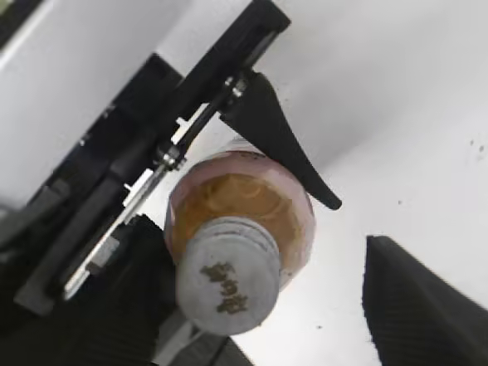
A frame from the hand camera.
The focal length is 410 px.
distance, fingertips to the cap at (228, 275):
1.4 centimeters
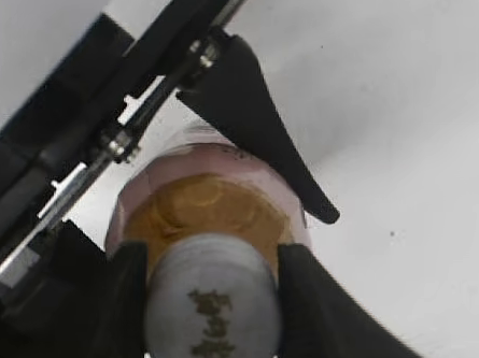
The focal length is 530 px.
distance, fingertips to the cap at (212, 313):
1.9 centimeters
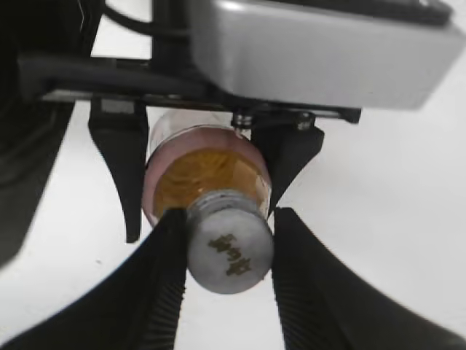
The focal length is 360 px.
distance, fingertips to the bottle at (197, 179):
3.3 centimeters
